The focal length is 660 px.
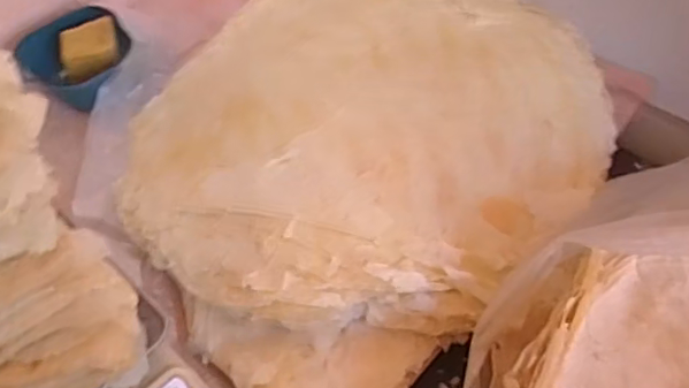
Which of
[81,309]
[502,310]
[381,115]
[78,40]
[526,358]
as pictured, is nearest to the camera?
[81,309]

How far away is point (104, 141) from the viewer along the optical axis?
2.576 ft

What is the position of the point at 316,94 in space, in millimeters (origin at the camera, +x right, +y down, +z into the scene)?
(-31, -112, 738)

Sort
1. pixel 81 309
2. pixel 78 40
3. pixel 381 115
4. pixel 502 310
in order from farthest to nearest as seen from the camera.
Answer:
1. pixel 78 40
2. pixel 381 115
3. pixel 502 310
4. pixel 81 309

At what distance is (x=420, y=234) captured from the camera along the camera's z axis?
61.4 centimetres

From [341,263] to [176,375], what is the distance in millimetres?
166

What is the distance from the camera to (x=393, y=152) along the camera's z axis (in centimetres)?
65.6

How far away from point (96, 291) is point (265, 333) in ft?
0.608

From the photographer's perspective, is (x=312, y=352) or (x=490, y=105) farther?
(x=490, y=105)

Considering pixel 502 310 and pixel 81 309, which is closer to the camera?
pixel 81 309

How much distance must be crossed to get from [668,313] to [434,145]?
0.259 meters

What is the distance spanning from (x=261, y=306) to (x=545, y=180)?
327mm

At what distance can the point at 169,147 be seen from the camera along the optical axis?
733mm

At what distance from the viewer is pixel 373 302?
0.577 metres

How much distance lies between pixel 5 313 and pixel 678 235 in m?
0.486

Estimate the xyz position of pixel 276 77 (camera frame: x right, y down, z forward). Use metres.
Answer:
(-0.081, -0.138, 0.772)

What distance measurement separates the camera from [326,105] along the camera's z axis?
723 millimetres

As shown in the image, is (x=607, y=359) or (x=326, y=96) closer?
(x=607, y=359)

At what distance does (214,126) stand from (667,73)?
0.558m

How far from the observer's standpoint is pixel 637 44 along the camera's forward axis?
84.5 centimetres

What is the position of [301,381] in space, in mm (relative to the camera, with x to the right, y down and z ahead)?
(-36, 158, 560)

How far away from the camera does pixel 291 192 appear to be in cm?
63.0

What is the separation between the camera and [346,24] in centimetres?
80.1
